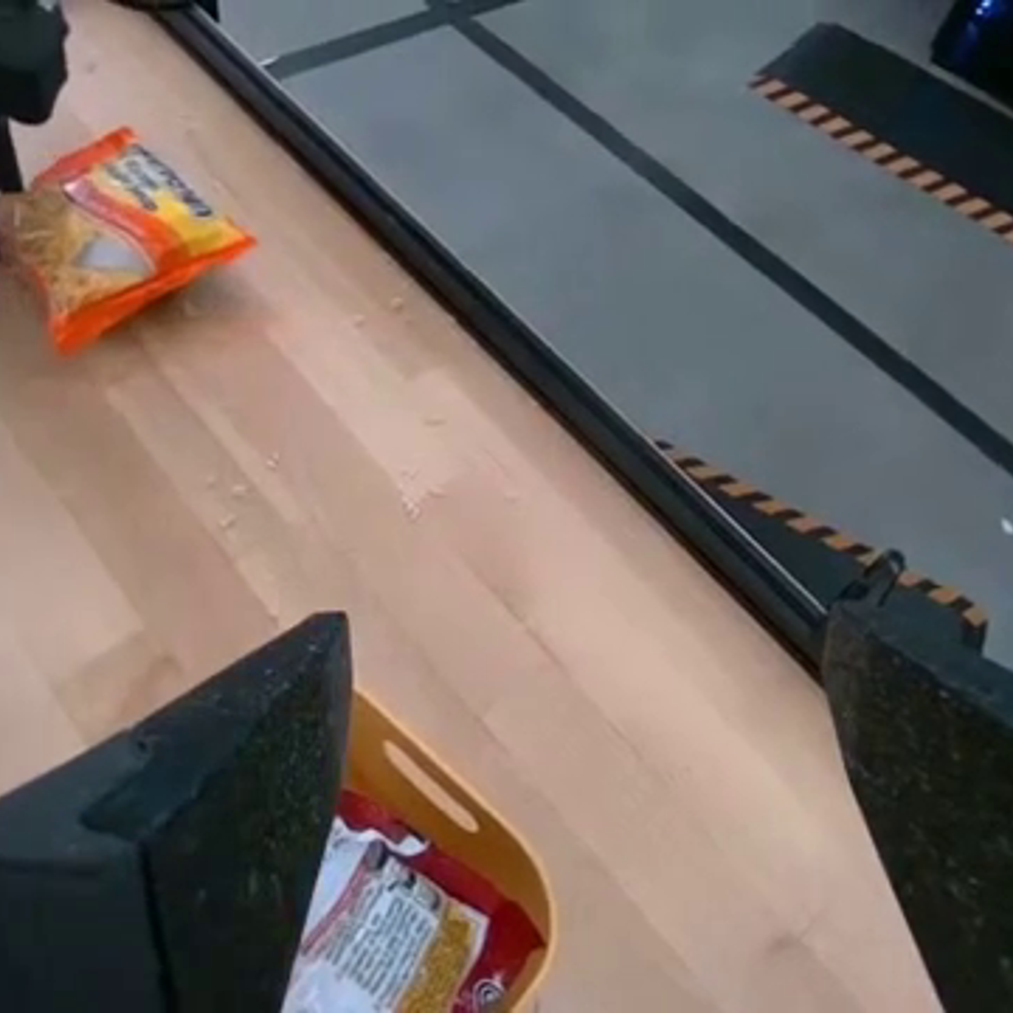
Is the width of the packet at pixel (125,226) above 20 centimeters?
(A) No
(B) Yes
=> A
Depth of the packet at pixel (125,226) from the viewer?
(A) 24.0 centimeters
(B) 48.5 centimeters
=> B
